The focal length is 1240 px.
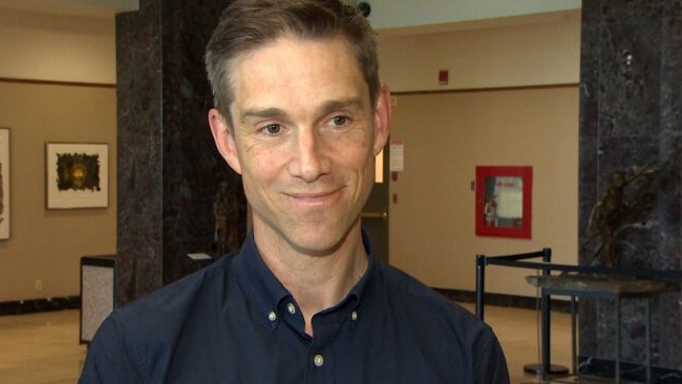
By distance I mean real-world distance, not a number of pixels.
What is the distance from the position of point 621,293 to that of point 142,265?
450 cm

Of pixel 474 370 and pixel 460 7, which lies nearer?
pixel 474 370

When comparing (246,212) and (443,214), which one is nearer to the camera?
(246,212)

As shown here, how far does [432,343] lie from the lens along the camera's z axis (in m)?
2.00

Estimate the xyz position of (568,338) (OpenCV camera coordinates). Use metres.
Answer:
(2.58, 1.66, 14.10)

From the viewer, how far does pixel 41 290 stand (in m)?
16.4

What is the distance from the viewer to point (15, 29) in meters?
15.7

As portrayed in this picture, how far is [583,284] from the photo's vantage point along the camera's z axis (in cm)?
1052

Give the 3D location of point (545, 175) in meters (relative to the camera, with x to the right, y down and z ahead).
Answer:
(2.70, -0.22, 16.42)

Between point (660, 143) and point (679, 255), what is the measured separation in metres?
0.98

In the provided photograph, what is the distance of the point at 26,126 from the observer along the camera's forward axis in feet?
52.6

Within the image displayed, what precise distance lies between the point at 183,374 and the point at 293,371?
0.55 ft

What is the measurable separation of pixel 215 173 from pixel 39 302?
5437 millimetres

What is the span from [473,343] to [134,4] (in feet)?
33.9

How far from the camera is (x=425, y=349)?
6.52 ft

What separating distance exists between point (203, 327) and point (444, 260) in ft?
52.1

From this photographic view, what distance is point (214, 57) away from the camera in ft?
6.32

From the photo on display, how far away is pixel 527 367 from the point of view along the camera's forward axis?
1176 cm

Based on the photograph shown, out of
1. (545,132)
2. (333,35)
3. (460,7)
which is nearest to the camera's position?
(333,35)

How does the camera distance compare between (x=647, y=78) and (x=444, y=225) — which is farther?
(x=444, y=225)

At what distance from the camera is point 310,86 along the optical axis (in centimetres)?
183

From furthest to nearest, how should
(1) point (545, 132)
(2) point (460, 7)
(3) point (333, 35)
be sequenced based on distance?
(1) point (545, 132) > (2) point (460, 7) > (3) point (333, 35)

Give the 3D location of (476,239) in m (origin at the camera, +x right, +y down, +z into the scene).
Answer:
(1.90, 0.67, 17.32)
